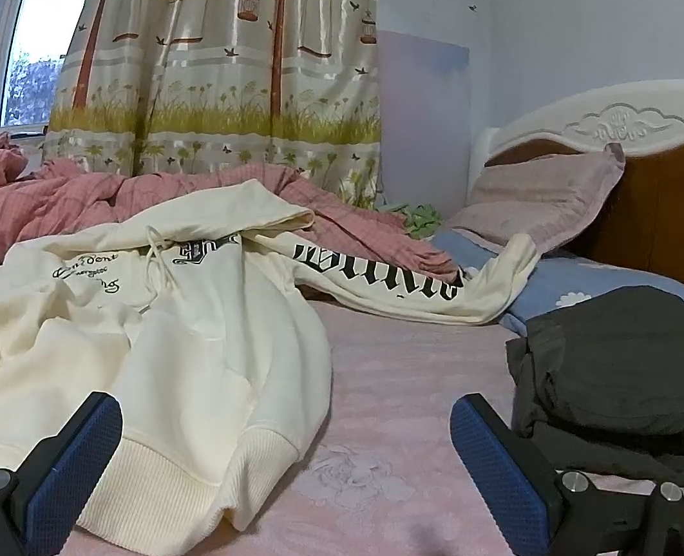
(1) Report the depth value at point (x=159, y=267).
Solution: 549 millimetres
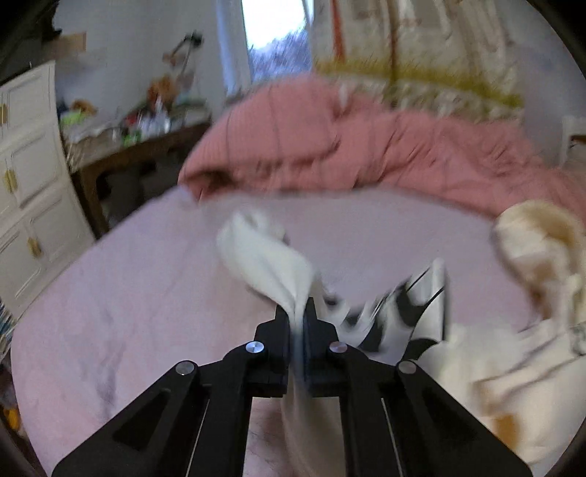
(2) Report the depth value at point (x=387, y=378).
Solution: 62 millimetres
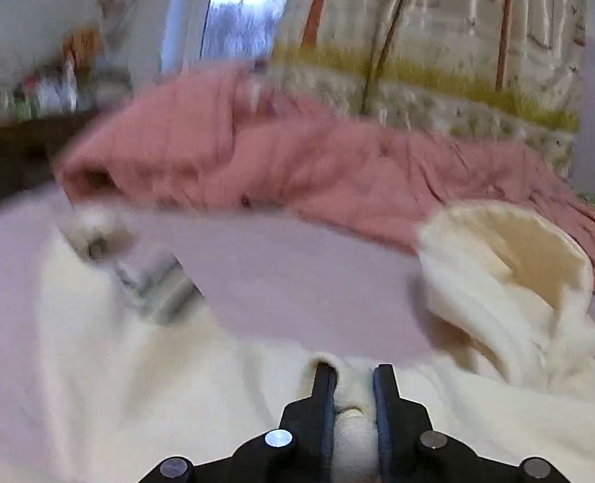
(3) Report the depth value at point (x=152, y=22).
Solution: 1283 millimetres
